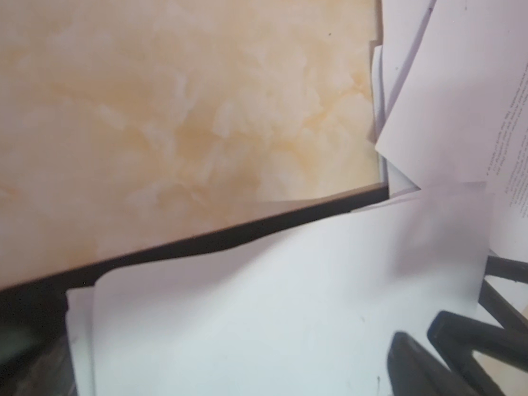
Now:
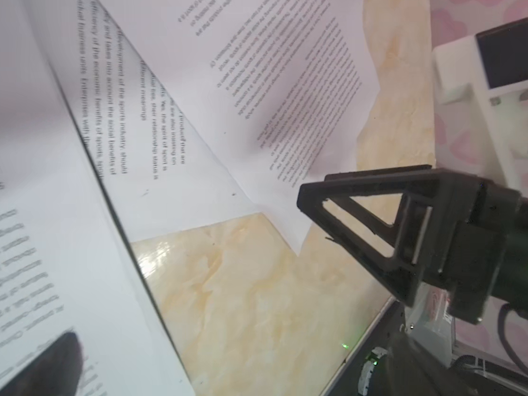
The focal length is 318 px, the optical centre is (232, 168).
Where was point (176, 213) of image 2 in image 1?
out of view
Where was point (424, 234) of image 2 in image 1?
moved
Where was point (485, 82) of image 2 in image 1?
out of view
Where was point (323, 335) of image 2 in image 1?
out of view
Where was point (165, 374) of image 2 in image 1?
out of view
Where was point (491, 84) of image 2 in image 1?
out of view
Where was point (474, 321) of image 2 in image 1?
out of view
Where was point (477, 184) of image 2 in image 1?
moved
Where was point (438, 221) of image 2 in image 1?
moved
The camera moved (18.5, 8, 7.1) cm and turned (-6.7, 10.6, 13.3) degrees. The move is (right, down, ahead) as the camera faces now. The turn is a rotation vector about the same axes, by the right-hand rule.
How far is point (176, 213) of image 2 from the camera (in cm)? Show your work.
Same point in image 1: out of view, so can't triangulate
Depth by eye ≈ 20.2 cm
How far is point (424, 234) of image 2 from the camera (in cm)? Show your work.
Same point in image 1: it moved, so can't triangulate
Depth by eye ≈ 15.3 cm
